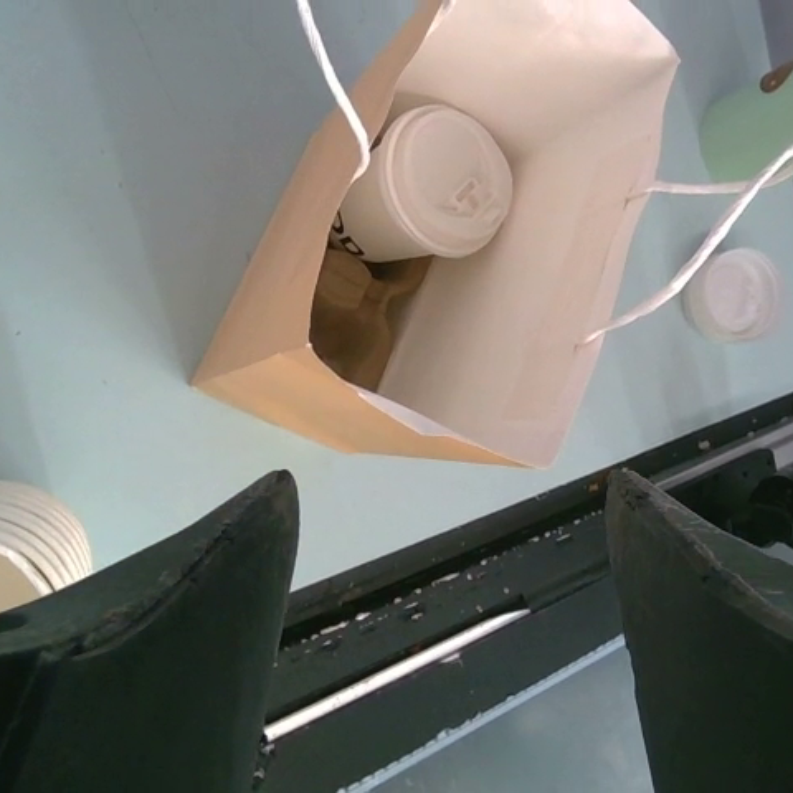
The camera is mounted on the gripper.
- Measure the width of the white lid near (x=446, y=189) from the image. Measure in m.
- 0.086 metres
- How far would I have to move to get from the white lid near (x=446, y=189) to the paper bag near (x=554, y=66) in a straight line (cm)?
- 9.1 centimetres
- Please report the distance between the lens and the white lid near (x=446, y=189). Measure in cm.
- 42.0 centimetres
